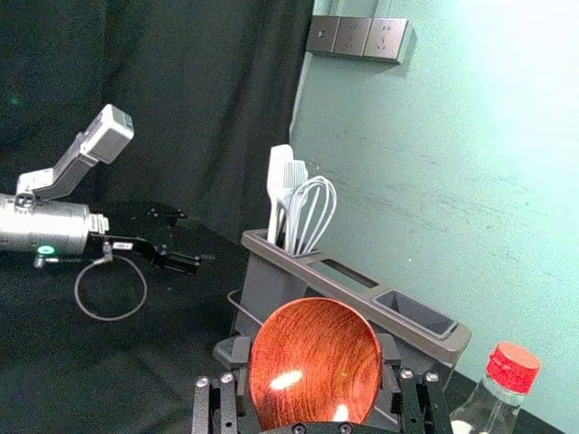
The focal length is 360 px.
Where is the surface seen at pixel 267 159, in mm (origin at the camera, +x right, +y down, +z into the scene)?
(-61, -163, 1001)

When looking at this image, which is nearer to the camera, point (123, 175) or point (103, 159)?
point (103, 159)

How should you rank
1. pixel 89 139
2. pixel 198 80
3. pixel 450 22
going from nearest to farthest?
pixel 89 139
pixel 450 22
pixel 198 80

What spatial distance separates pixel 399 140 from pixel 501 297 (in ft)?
1.323

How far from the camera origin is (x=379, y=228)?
2.886 feet

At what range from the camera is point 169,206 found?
89.5cm

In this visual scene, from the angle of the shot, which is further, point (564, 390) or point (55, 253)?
point (564, 390)

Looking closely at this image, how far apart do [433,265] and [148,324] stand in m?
0.622

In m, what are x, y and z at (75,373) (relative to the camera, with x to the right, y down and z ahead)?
(-0.213, 0.156, 0.353)

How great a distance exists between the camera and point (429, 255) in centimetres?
81.2

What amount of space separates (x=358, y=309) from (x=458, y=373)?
32.3 centimetres

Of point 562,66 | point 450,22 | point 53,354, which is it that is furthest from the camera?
point 450,22

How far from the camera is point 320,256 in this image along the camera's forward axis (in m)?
0.374

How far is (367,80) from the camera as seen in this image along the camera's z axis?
86.9 cm

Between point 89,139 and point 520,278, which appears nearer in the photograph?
point 89,139

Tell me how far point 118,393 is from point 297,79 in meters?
0.842

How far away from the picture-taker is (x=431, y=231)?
807mm

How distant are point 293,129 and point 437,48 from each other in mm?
412

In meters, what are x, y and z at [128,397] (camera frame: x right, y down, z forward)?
(-0.157, 0.175, 0.343)

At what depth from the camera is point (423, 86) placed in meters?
0.792

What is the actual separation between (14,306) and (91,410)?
0.190 meters

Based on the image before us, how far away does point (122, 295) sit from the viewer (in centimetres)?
49.0

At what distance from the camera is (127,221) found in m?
0.432
